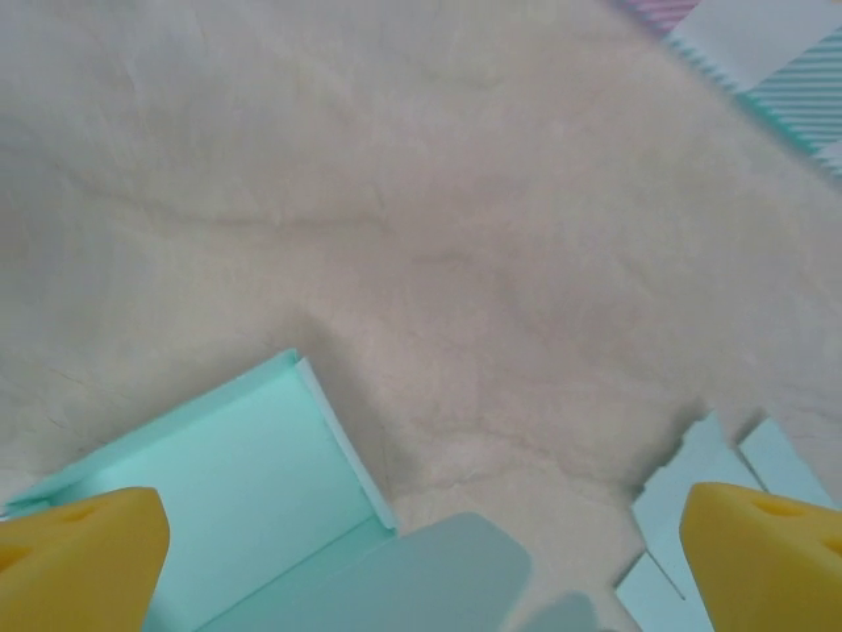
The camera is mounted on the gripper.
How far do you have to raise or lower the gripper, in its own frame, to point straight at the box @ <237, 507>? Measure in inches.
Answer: 6 in down
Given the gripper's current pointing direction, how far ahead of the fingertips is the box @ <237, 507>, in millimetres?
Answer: 139 mm
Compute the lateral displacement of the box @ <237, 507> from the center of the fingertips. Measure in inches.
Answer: 4 in left
